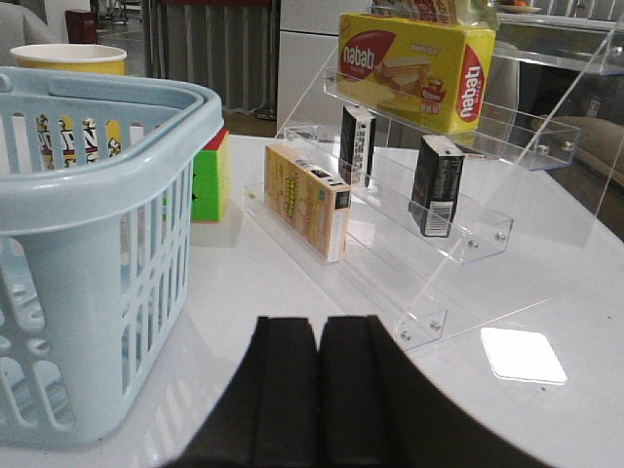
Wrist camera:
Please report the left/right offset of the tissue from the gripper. 9.5 cm to the right
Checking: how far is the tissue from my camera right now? About 38.3 cm
